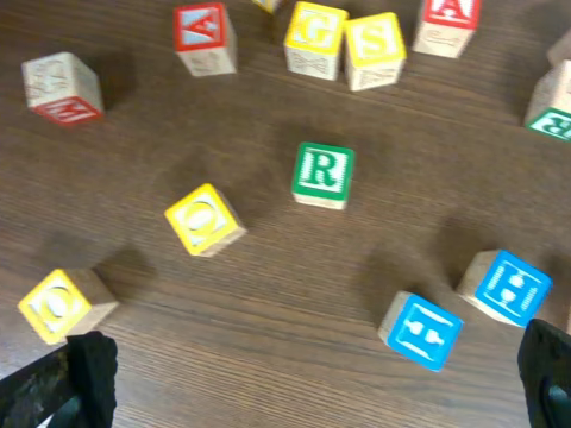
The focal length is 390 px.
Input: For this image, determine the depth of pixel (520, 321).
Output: approx. 19.0 centimetres
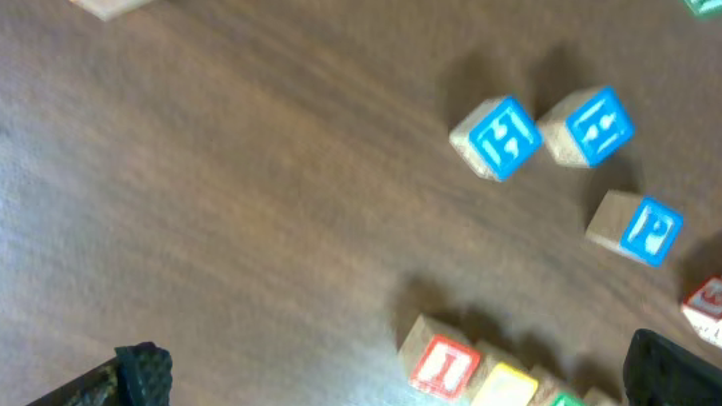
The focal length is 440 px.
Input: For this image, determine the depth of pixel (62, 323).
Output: approx. 23.2 centimetres
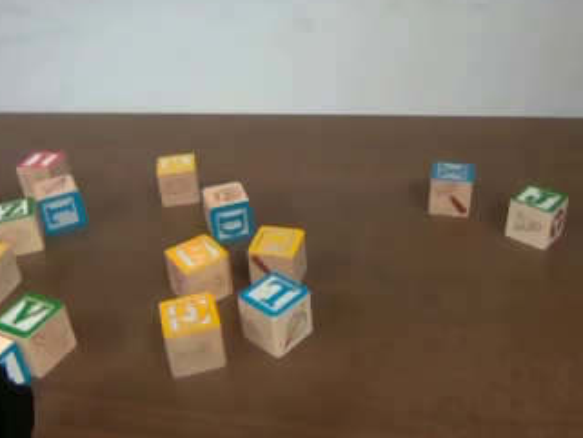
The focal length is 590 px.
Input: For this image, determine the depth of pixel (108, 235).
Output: approx. 45.3 centimetres
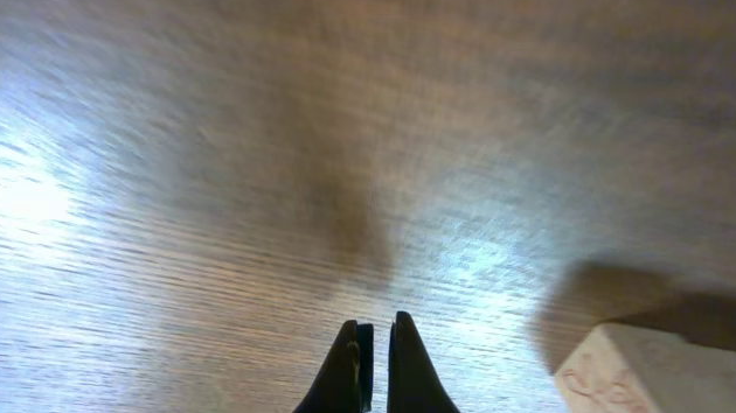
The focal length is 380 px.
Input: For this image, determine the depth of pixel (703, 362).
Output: approx. 11.0 centimetres
